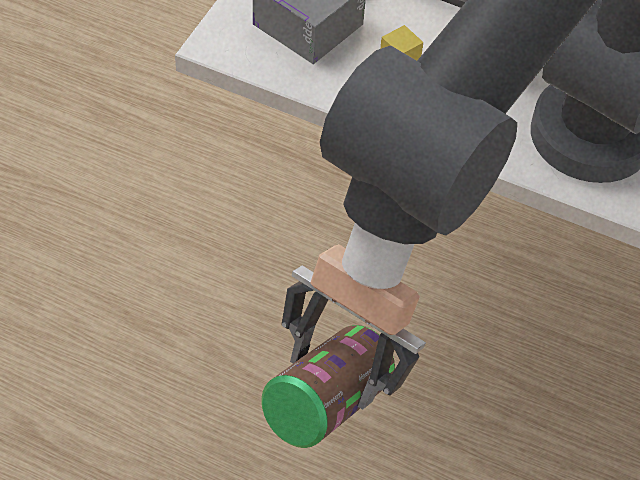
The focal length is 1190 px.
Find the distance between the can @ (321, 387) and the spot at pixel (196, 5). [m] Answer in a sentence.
I'd say 1.61 m.
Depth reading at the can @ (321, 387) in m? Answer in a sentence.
It's 0.98 m away.
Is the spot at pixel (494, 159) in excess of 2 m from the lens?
no
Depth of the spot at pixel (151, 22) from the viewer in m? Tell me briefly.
Looks like 2.42 m.
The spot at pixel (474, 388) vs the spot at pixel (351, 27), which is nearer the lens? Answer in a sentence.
The spot at pixel (351, 27) is in front.
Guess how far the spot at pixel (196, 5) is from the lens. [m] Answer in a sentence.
The camera is 2.45 m from the spot at pixel (196, 5).
